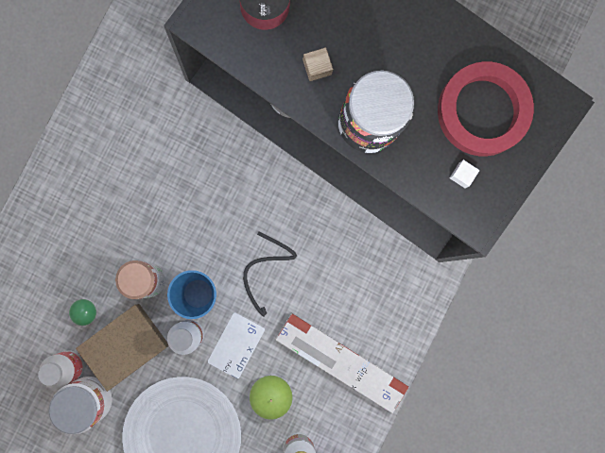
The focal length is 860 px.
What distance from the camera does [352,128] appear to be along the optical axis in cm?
95.5

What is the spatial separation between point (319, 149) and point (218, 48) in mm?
318

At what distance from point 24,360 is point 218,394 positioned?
29.8cm

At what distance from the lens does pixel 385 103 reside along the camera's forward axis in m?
0.93

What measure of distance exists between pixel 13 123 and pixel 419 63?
119.3 cm

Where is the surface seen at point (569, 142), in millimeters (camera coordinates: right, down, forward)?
(613, -194, 1992)

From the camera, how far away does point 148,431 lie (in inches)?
50.56

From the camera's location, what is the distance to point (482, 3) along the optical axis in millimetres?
1353

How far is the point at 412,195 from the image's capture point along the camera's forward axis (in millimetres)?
1044

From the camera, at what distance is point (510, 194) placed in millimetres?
1049

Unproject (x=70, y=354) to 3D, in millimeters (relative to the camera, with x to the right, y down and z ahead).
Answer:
(-339, 187, 1253)

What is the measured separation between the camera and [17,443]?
4.198 feet

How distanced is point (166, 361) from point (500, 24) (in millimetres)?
733

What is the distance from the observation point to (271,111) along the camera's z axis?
1.32 metres

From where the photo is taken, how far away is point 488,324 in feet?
6.42

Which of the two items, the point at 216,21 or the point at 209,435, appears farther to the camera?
the point at 209,435

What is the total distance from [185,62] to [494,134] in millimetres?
449

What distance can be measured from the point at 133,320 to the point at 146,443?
0.19m

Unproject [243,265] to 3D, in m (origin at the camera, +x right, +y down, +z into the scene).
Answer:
(-0.090, 0.060, 1.311)

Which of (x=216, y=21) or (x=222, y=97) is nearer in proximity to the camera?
(x=216, y=21)
